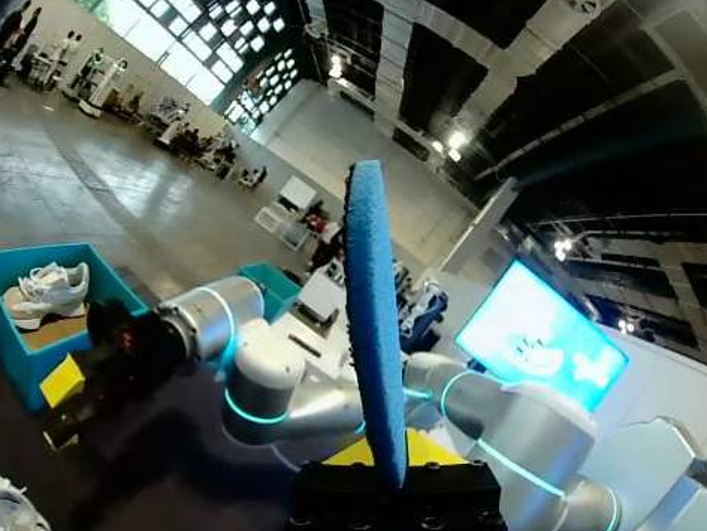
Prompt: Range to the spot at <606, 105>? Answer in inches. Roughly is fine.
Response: 131 inches

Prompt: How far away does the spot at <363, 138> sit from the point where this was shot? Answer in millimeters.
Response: 8621 millimeters

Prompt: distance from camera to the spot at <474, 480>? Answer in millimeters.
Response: 70 millimeters

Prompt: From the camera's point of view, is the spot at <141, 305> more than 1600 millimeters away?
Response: Nope

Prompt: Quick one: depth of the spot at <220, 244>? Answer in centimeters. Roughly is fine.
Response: 460 centimeters

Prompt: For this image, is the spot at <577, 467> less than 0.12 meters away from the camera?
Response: Nope

